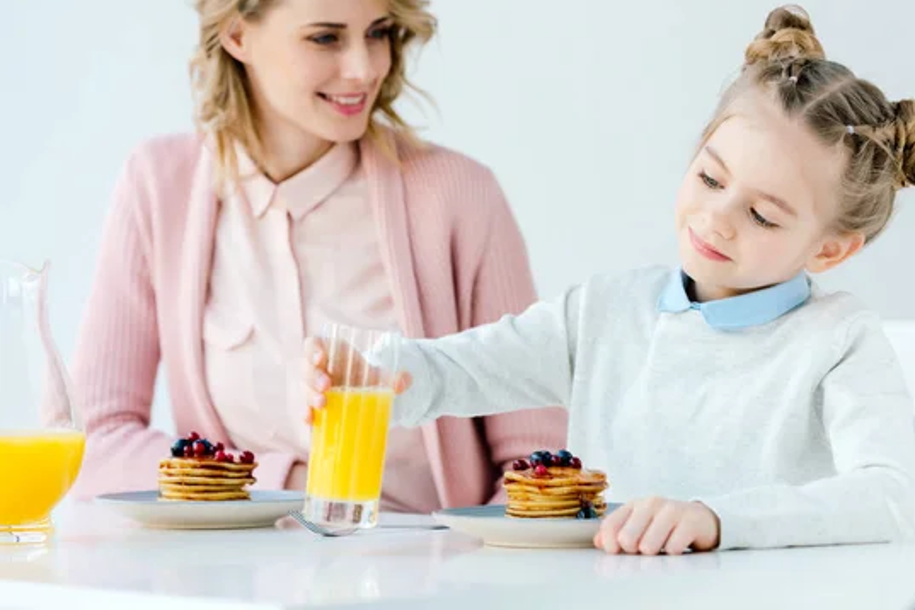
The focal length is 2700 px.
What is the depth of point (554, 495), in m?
1.992
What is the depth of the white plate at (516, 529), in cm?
195.3
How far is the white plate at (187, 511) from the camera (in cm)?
209.8
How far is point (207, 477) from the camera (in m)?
2.130
